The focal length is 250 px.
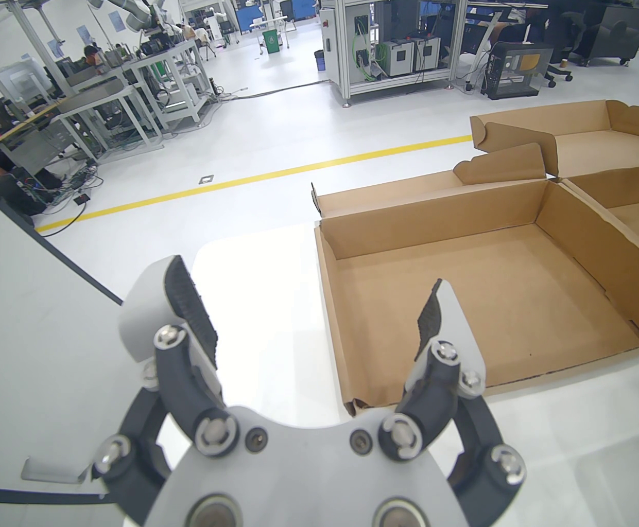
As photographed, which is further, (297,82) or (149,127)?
(297,82)

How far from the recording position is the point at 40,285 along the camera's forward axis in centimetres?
35.1

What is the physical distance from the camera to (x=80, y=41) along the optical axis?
136.47 inches

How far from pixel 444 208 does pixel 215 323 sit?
13.47 inches

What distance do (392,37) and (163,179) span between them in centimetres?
269.6

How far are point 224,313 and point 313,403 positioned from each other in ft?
0.55

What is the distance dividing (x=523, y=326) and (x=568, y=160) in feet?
1.13

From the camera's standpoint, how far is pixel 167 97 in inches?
100.38

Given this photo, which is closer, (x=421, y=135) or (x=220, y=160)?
(x=421, y=135)

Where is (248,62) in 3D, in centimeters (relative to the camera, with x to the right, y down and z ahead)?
(-129.0, -370.7, 435.1)

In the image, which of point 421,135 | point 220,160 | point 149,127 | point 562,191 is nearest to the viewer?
point 562,191

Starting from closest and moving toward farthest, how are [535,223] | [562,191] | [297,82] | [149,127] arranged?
1. [562,191]
2. [535,223]
3. [149,127]
4. [297,82]

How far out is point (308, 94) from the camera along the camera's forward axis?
2904 mm

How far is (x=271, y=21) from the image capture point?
4605mm

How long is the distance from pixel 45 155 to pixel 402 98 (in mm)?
3621

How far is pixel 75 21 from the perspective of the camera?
10.998ft

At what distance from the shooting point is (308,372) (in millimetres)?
263

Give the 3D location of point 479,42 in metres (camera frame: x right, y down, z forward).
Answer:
(1.507, -2.077, 2.240)

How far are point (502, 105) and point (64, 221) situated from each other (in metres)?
3.90

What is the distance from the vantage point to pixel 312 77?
10.661 ft

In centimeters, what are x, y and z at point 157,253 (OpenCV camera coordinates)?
(-97.8, -5.8, 141.1)

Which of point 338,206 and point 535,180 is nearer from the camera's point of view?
point 535,180

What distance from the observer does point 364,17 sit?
2.08 metres
